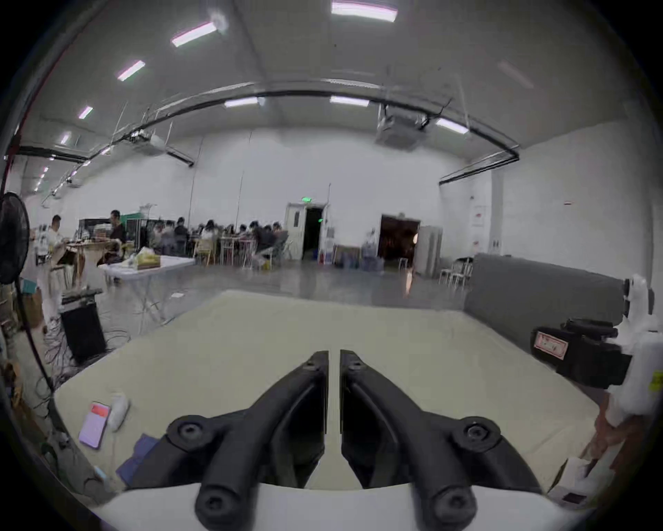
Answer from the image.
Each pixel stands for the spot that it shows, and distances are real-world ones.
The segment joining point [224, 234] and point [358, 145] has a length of 577 centimetres.
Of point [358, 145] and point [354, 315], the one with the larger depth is point [358, 145].
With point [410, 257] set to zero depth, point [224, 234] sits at -252 centimetres.
